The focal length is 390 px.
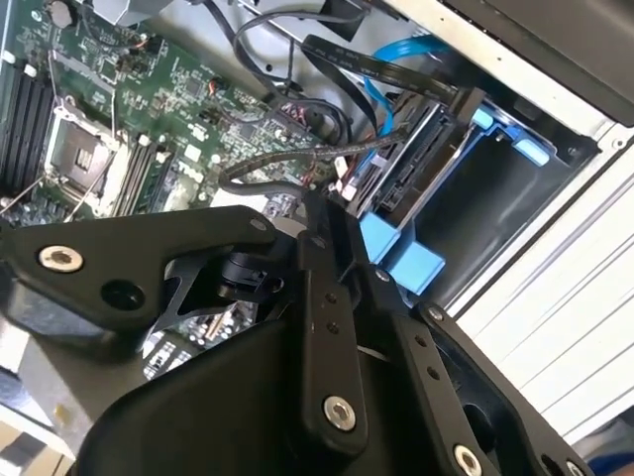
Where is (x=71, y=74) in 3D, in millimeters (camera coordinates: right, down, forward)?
(-223, -148, 355)

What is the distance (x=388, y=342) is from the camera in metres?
0.09

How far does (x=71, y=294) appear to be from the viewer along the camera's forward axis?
0.219ft

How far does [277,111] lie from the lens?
32.8cm

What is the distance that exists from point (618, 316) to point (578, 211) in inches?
4.50

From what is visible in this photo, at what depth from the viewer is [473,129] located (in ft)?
0.62

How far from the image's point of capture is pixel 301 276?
0.334 ft

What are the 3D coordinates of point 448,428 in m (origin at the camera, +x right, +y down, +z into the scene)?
(0.024, 0.034, 0.069)

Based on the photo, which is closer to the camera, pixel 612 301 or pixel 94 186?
pixel 612 301

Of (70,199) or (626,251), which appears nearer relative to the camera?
(626,251)

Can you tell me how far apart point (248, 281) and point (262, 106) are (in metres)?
0.26

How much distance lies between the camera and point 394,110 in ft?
0.78

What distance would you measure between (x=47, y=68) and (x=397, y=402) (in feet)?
1.39

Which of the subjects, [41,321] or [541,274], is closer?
[41,321]

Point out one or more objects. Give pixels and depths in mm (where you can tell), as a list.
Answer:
- disk (416, 165): 200 mm
- thin blue wire (399, 51)

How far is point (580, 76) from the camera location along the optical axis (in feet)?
0.51

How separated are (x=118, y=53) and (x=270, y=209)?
0.19 metres

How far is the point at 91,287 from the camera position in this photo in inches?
2.75
